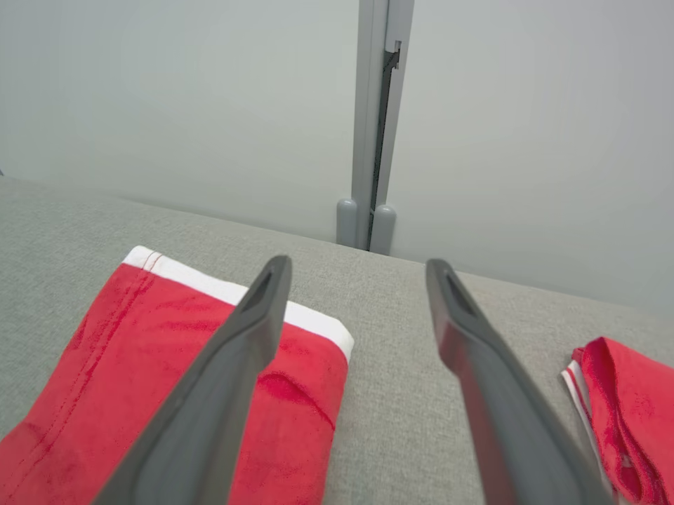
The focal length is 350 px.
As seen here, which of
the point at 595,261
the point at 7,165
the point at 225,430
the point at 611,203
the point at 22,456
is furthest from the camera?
the point at 7,165

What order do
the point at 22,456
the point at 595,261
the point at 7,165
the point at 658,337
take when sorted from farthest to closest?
the point at 7,165
the point at 595,261
the point at 658,337
the point at 22,456

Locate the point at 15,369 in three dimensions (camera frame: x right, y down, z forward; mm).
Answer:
(-213, 78, 234)

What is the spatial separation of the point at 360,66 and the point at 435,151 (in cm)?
16.4

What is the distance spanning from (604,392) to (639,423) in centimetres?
2.5

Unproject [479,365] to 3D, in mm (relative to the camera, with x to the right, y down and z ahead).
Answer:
(30, 24, 71)

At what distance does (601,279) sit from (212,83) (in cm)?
73.3

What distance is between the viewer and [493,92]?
43.8 cm

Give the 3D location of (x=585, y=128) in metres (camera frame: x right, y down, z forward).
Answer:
(0.330, -0.167, 0.425)

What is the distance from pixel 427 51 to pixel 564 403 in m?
0.428

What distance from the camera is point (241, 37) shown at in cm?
49.9

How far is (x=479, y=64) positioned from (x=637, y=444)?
1.415 ft

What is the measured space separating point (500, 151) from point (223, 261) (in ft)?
1.346

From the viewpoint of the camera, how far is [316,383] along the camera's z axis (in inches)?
7.50

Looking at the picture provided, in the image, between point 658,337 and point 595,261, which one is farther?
point 595,261

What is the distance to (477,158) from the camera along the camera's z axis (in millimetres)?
502

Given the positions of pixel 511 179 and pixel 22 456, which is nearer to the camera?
pixel 22 456

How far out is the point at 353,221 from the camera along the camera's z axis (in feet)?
2.090

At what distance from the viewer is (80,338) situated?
194 millimetres

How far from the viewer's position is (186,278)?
0.724 feet

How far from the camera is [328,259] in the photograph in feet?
1.125

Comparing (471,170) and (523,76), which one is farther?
(471,170)

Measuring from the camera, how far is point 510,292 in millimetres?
319
